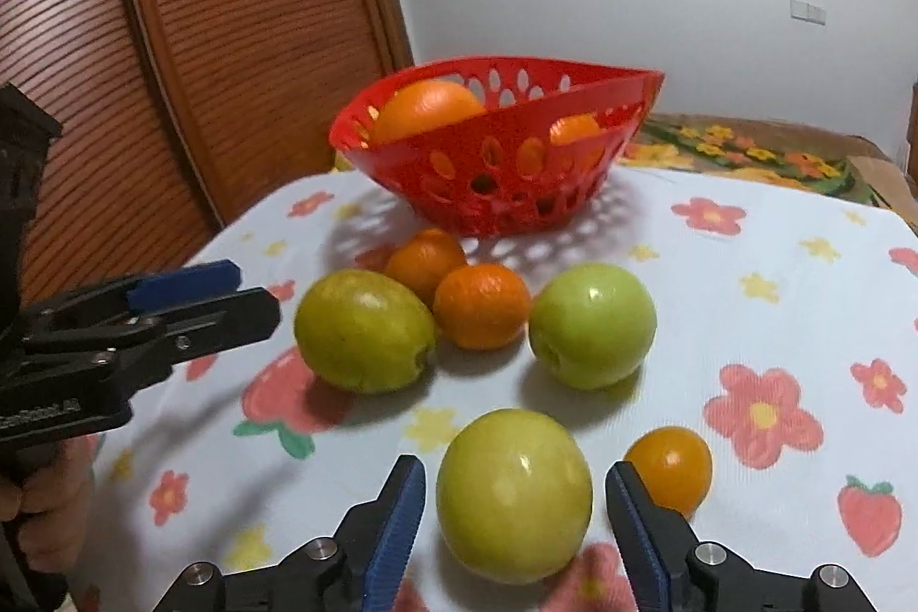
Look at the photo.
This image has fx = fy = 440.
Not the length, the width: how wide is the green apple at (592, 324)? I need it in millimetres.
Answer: 52 mm.
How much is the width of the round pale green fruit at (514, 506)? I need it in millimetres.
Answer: 44 mm.
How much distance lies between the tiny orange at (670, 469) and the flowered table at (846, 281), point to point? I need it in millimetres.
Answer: 196 mm.
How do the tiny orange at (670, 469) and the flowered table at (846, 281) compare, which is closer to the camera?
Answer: The tiny orange.
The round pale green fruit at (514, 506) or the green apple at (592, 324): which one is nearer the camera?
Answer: The round pale green fruit.
